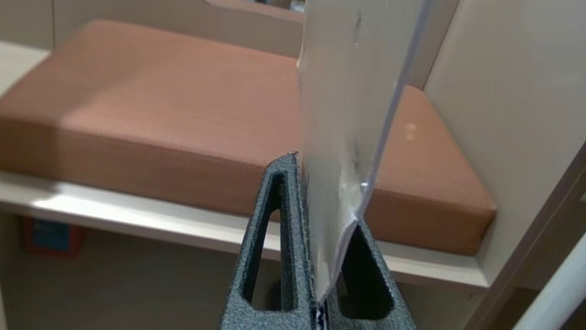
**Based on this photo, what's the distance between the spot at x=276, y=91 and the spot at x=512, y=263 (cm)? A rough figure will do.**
roughly 43 cm

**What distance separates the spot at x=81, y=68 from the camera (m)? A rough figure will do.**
Roughly 0.68 m from the viewpoint.

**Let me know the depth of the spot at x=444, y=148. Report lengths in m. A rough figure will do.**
It's 0.76 m away.

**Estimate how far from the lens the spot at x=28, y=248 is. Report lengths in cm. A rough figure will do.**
92 cm or so.

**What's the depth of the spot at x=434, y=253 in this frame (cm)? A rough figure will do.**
67 cm from the camera.

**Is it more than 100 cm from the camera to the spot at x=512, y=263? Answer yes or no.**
No

